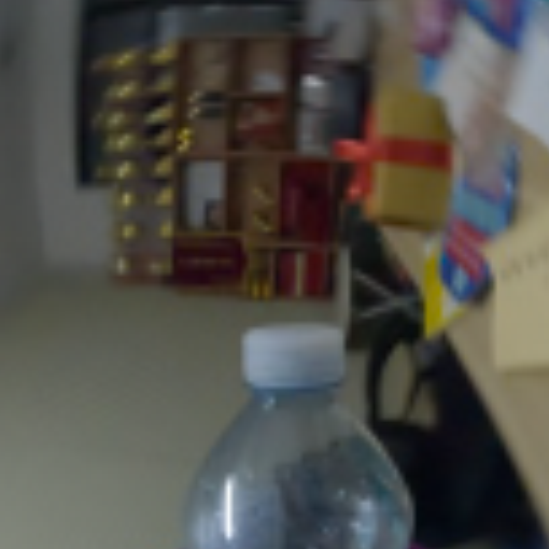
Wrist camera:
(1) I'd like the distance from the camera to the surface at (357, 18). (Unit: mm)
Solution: Maybe 2661 mm.
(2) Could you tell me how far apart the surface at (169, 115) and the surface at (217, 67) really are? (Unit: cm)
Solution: Around 45.9 cm.
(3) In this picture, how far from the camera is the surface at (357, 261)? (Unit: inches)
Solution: Depth: 104.6 in.
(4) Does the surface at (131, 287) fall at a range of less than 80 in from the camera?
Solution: No.
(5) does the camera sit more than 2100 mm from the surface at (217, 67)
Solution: Yes.
